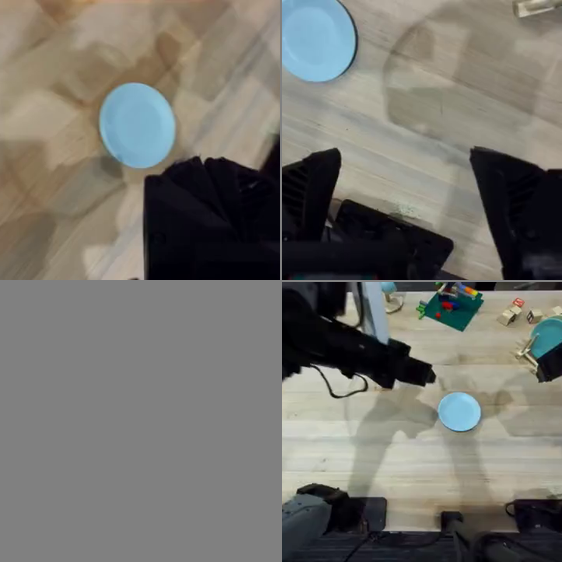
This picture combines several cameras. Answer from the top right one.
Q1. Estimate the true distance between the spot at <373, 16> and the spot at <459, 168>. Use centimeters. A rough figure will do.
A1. 25 centimeters

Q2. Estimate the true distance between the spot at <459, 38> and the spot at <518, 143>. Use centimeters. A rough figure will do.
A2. 17 centimeters

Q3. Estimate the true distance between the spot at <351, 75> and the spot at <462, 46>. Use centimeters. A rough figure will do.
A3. 15 centimeters

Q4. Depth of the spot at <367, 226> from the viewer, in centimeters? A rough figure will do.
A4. 47 centimeters

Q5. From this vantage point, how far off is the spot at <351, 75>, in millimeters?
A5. 385 millimeters

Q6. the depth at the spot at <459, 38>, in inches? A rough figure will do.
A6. 14 inches

